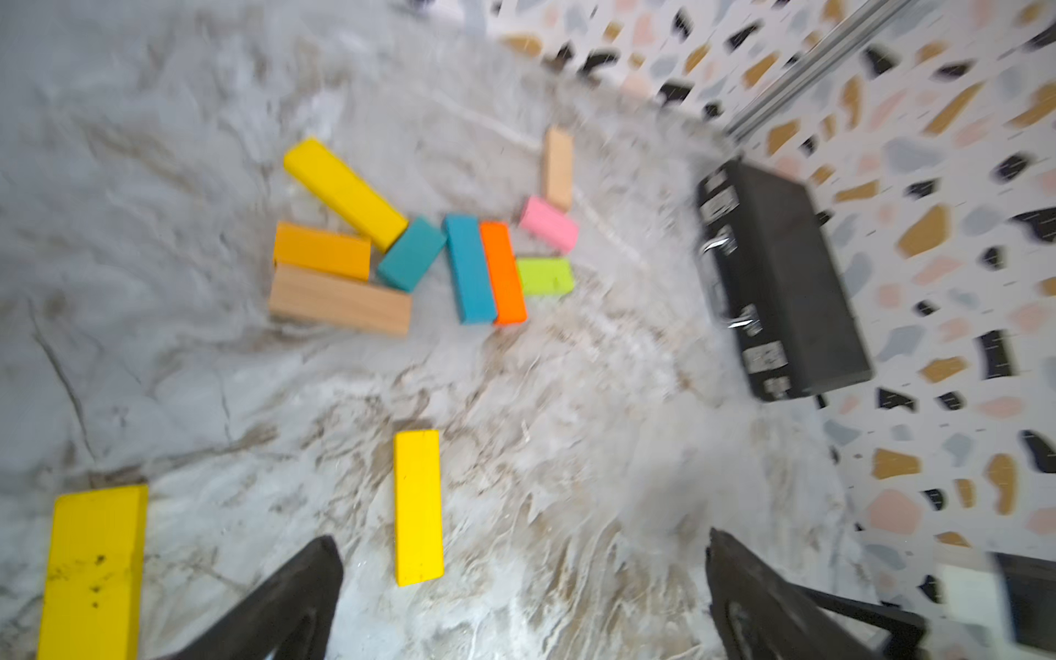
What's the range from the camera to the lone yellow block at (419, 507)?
25.7 centimetres
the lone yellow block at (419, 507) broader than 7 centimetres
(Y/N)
N
